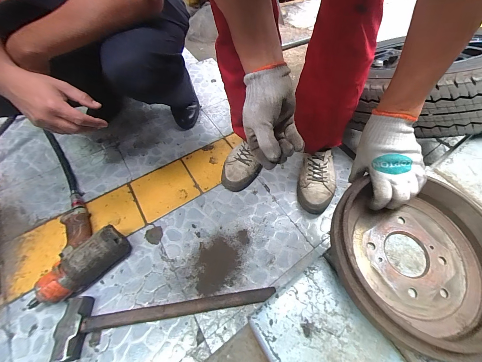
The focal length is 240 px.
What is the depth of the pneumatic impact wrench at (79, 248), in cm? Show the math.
Edge pixels: (108, 224), (37, 302)
True span across the line of sight: about 24.6 cm
Span in the image = sqrt((108 - 37)^2 + (302 - 224)^2) = 105 px
Depth = focal length * true span / span in the image = 240 * 24.6 / 105 = 56.2 cm
